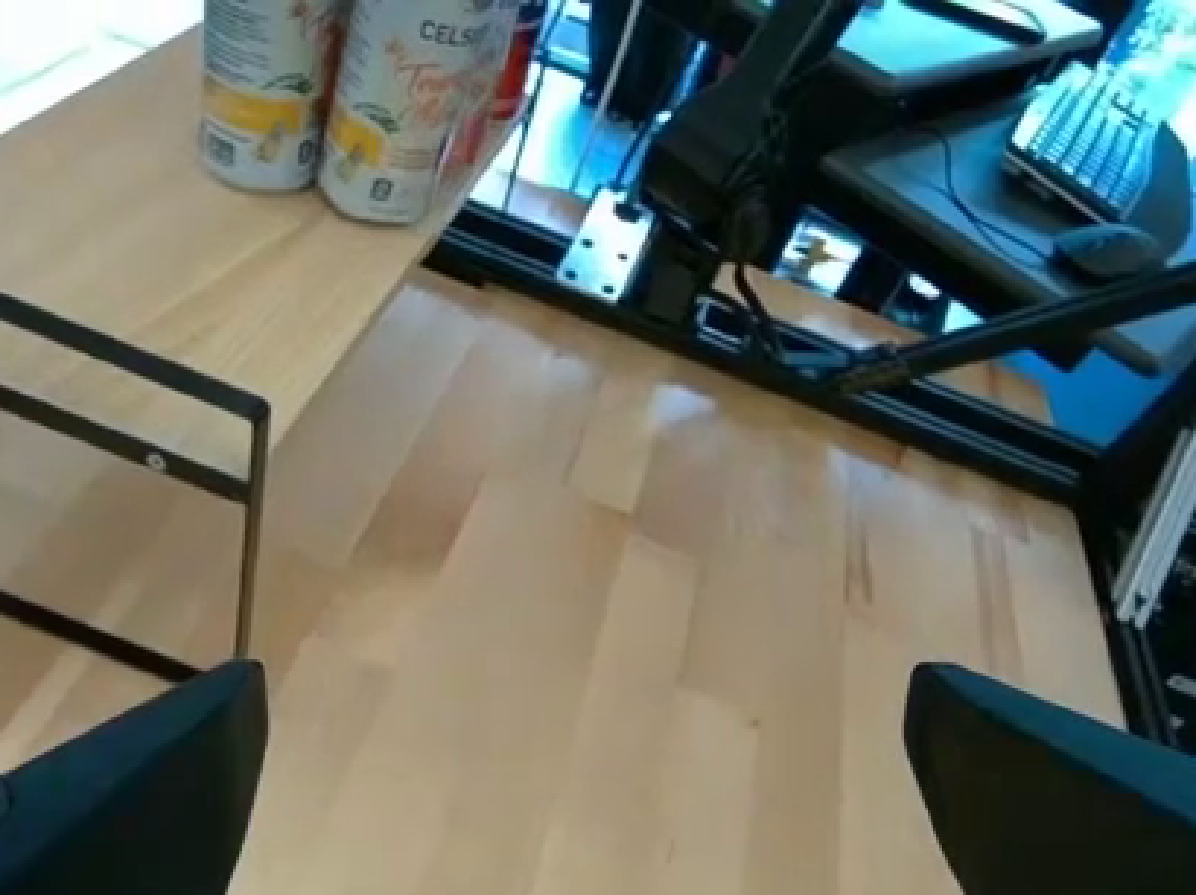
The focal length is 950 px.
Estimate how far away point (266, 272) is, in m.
0.411
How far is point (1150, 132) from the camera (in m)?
1.113
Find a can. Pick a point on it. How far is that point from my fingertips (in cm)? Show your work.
Where the fingertips would meet: at (583, 699), depth ~ 11.0 cm
Can: at (263, 103), depth ~ 41.5 cm
Forward = object depth - fingertip depth = 41.5 - 11.0 = 30.5 cm
Right of the fingertips ~ -11.2 cm
Down from the fingertips ~ -21.0 cm
Straight-line distance = sqrt(forward**2 + right**2 + down**2) = sqrt(30.5**2 + (-11.2)**2 + (-21.0)**2) = 38.7 cm
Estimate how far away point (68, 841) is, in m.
0.067
